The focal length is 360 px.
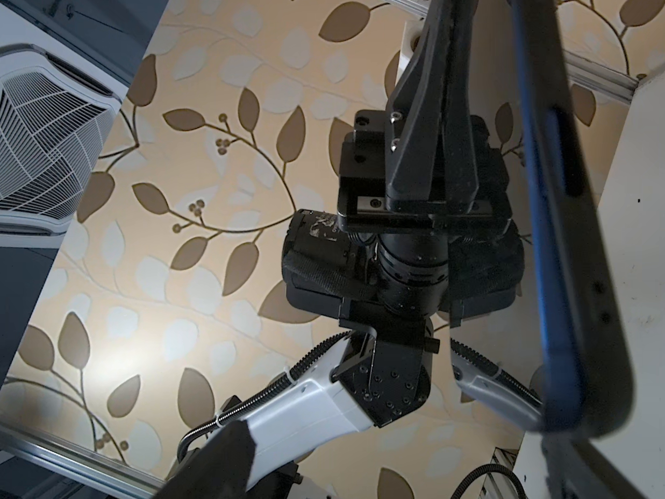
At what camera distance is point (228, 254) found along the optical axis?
77.0 centimetres

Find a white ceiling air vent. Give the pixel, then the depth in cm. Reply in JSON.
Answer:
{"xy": [19, 142], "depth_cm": 190.5}

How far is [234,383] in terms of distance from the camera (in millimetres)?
761

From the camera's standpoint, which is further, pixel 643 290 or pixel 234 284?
pixel 234 284

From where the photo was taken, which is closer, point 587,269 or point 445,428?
point 587,269

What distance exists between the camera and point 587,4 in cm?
53.2

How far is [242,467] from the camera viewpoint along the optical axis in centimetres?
9.7

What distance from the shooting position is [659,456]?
329 millimetres

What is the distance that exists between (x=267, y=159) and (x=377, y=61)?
0.981ft

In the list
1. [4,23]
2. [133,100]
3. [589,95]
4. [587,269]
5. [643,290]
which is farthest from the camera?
[4,23]

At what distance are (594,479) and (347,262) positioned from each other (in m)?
0.20

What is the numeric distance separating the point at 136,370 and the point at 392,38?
80.7 cm

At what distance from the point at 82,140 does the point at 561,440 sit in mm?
2570

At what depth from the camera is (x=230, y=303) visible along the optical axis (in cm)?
76.6

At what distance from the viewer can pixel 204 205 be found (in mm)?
779

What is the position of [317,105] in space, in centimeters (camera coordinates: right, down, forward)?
(-2.4, -28.1, 75.3)

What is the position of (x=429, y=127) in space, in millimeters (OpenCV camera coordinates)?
(43, -50, 149)

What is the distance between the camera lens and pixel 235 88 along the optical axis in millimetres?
778
